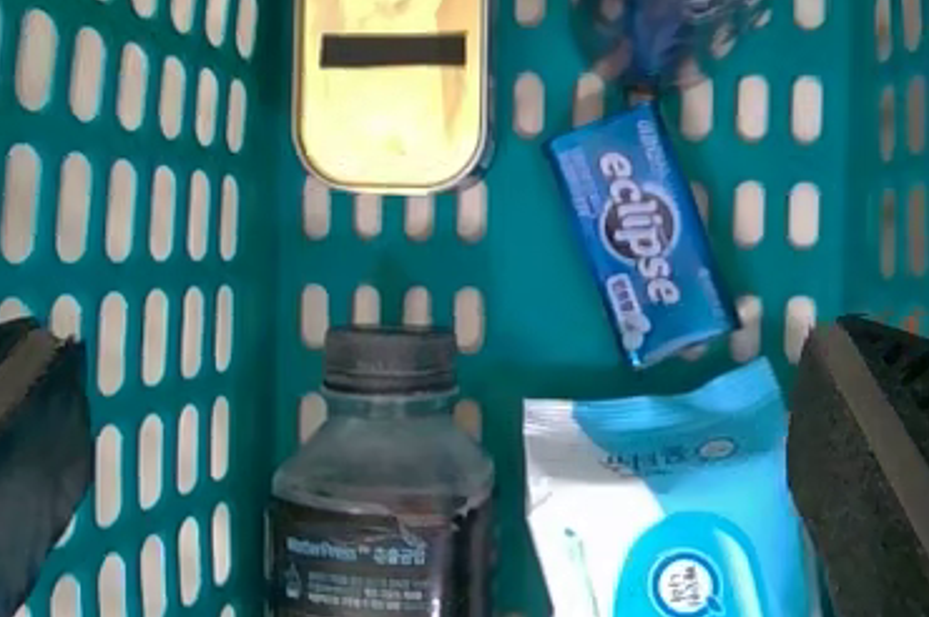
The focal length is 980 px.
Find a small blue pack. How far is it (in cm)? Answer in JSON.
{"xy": [639, 224], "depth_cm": 30.0}
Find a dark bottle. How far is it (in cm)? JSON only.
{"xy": [382, 512], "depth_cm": 26.3}
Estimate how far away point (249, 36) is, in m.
0.307
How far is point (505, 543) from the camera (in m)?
0.318
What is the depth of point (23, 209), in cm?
21.1
